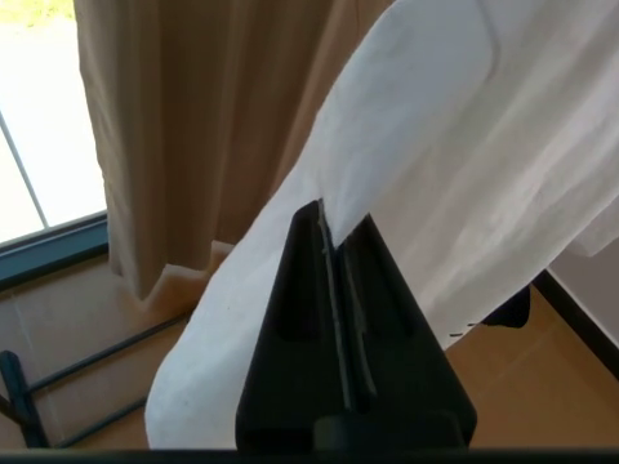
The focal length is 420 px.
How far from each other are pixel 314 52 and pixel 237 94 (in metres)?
0.165

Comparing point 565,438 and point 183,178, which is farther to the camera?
point 565,438

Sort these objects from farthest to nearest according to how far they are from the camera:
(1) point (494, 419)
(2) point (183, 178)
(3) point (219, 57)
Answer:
1. (1) point (494, 419)
2. (2) point (183, 178)
3. (3) point (219, 57)

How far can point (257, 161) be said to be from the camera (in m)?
1.014

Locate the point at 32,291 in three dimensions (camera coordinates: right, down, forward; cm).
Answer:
(-82.4, 17.8, 120.5)

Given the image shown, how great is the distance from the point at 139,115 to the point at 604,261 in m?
1.647

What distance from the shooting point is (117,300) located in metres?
1.260

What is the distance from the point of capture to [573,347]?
164.0cm

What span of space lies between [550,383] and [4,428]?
1.702 m

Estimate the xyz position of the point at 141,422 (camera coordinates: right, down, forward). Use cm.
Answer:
(-43.9, 49.6, 106.6)

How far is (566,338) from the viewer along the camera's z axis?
1.657m

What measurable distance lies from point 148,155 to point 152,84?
0.149 metres

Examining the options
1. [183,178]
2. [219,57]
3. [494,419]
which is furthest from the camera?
[494,419]

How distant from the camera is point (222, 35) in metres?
0.674

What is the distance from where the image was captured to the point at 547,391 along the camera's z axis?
1.487 m

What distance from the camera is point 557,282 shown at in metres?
1.727

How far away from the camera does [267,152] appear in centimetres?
98.9

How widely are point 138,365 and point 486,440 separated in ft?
3.559

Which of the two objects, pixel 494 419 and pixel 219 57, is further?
pixel 494 419

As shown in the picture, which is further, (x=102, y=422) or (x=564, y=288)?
(x=564, y=288)

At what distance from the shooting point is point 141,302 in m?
1.280

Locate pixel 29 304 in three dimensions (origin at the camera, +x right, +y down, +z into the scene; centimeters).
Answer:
(-81.8, 21.2, 118.0)

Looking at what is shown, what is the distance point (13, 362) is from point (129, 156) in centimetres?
74.1
